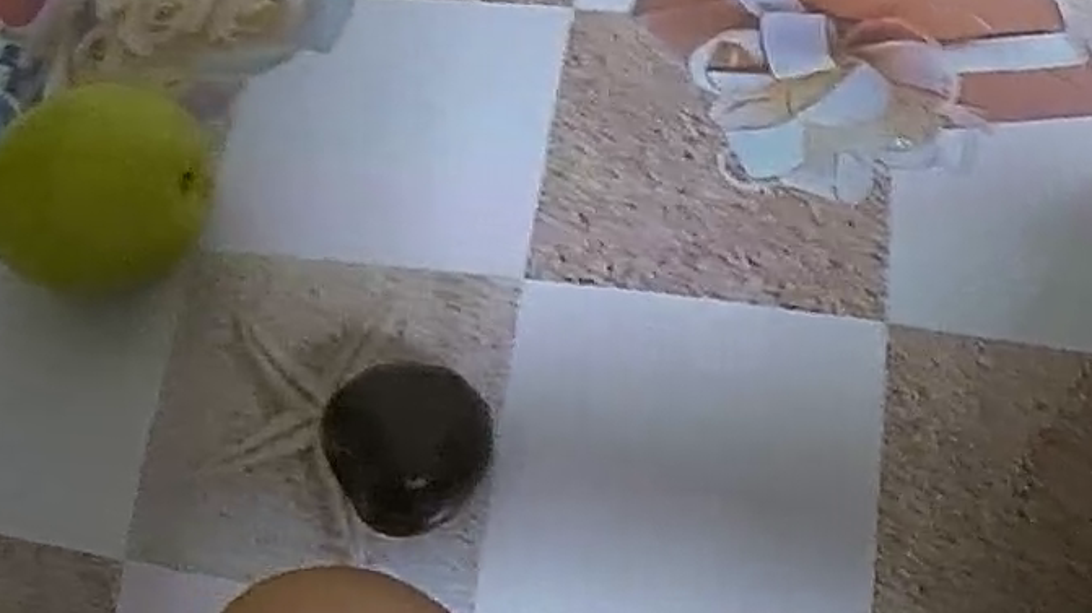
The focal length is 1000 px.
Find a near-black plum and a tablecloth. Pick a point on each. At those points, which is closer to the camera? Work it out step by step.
Near-black plum: pixel (407, 446), depth ≈ 14.6 cm
Tablecloth: pixel (713, 443), depth ≈ 17.0 cm
Compare the depths: 14.6 < 17.0
Closer to the camera: near-black plum
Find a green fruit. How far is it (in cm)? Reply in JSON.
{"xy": [90, 186], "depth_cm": 14.3}
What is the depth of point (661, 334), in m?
0.174
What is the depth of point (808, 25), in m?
0.193
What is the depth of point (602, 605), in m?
0.161
